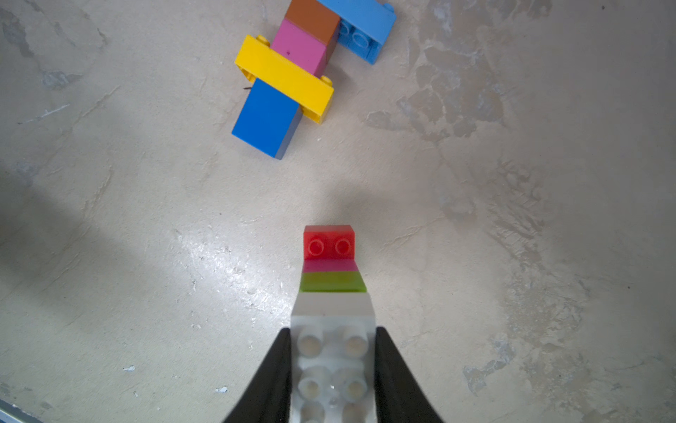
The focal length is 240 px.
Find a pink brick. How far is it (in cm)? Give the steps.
Position in the image: (294, 43)
Edges: (293, 62), (310, 35)
Span in pixels = √((310 − 293)² + (62 − 35)²) = 32 px
Physical span ≈ 2.0 cm
Depth = focal length × physical span ÷ span in pixels = 240 × 2.0 ÷ 32 = 15.0 cm
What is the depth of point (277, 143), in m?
0.162
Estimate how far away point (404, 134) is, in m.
0.199
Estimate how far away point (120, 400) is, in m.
0.211
